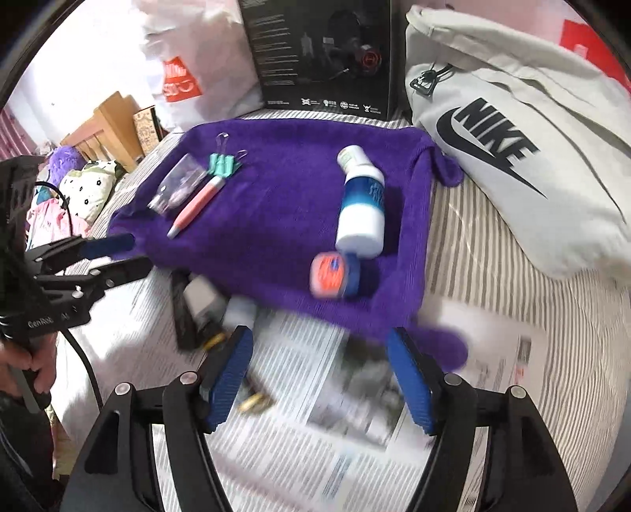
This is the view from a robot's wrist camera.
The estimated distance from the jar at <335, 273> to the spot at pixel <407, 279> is 50 millimeters.
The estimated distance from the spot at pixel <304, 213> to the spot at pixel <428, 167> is 126 millimeters.
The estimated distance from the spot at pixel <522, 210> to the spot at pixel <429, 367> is 191 millimeters.
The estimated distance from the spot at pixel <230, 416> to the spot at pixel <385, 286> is 153 millimeters.
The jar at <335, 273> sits 170 millimeters from the camera.
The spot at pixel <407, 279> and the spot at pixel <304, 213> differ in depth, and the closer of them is the spot at pixel <407, 279>.
